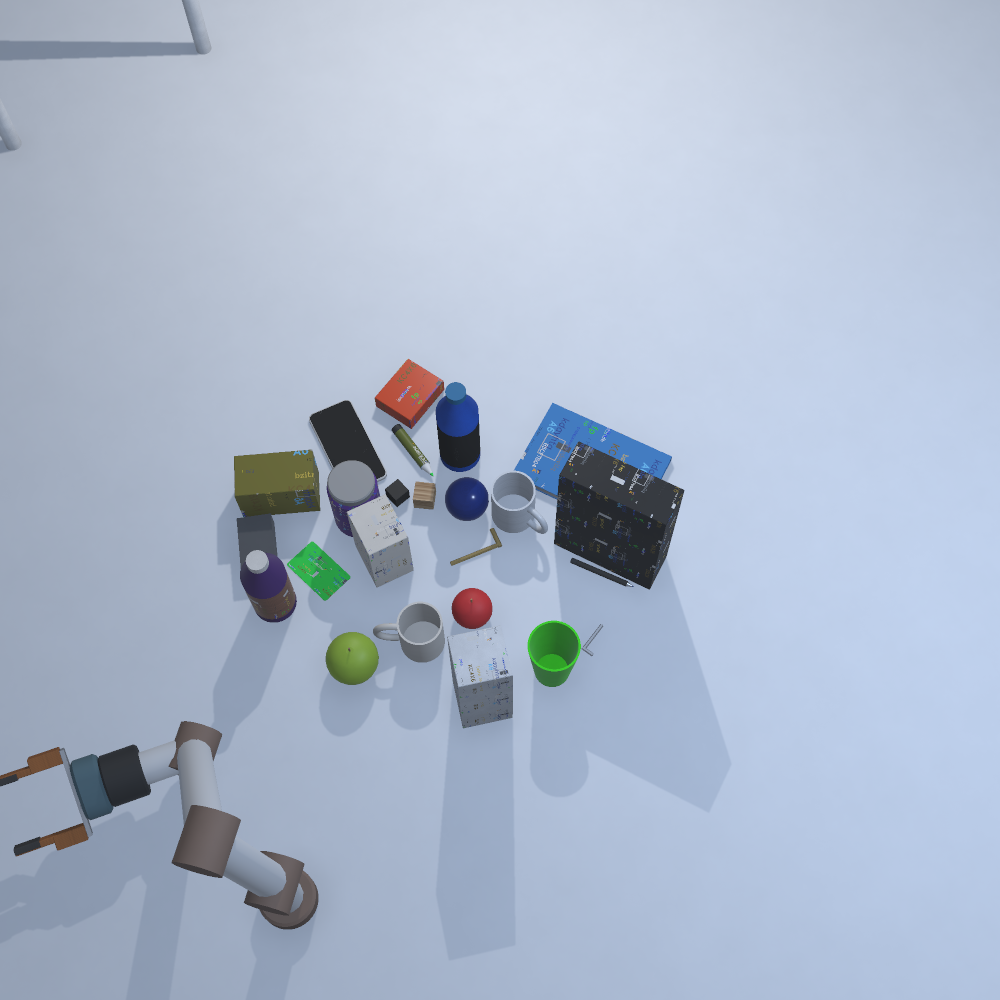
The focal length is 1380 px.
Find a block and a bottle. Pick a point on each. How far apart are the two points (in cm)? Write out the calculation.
Block: pixel (397, 493), depth ≈ 209.7 cm
Bottle: pixel (268, 586), depth ≈ 192.8 cm
Offset across the image ≈ 21.3 cm
Depth offset = 209.7 - 192.8 = 16.9 cm
Straight-line distance = sqrt(offset across the image^2 + depth offset^2) = sqrt(21.3^2 + 16.9^2) = 27.2 cm
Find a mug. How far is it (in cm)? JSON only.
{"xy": [416, 632], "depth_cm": 202.7}
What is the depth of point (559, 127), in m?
2.420
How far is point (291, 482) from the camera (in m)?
2.048
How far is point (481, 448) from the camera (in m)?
2.157
